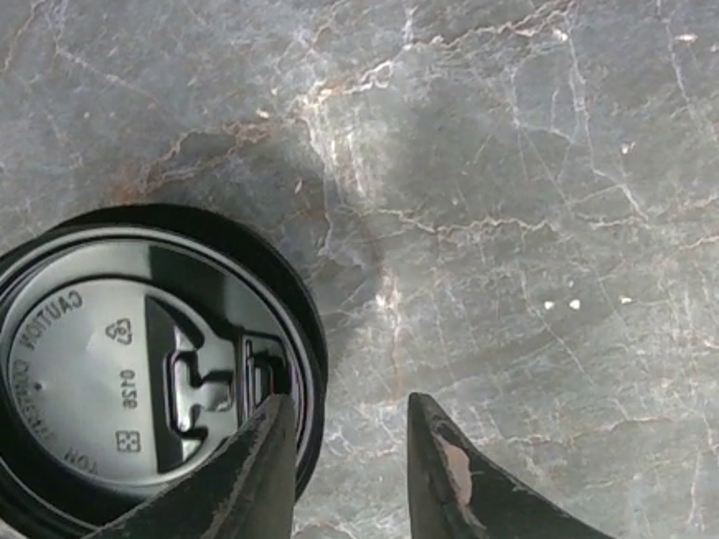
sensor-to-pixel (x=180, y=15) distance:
0.194 m
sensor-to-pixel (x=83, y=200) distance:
0.215 m
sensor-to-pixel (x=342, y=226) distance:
0.206 m
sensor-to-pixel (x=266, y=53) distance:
0.194 m
